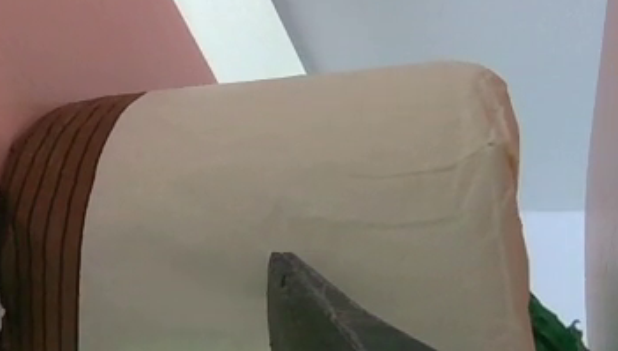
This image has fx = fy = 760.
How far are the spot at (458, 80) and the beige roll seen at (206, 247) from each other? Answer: ~6.0 cm.
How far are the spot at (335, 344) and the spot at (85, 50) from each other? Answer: ~16.1 cm.
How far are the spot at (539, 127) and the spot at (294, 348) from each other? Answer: ~61.1 cm.
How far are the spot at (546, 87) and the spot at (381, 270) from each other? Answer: ~51.8 cm.
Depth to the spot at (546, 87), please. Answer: ~63.1 cm.
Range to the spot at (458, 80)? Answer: ~16.1 cm.
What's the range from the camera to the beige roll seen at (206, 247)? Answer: ~15.5 cm.
